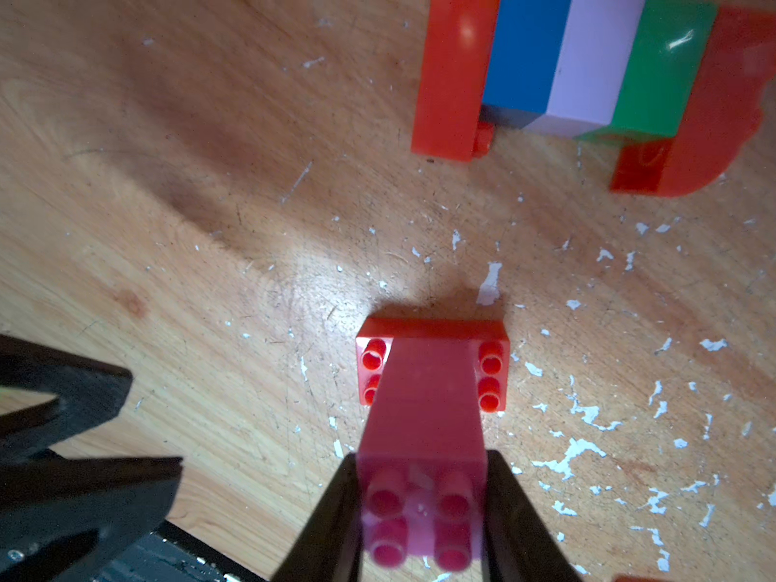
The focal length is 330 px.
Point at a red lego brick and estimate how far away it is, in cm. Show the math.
Position in the image: (463, 21)
Opposite edges: (421, 76), (485, 81)
Span in the image = √((485 - 421)² + (81 - 76)²) = 64 px
Real span ≈ 1.9 cm
Depth = focal length · real span / span in the image = 330 · 1.9 / 64 = 9.8 cm
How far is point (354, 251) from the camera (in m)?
0.147
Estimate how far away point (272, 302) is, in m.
0.157
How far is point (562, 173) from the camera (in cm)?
13.2
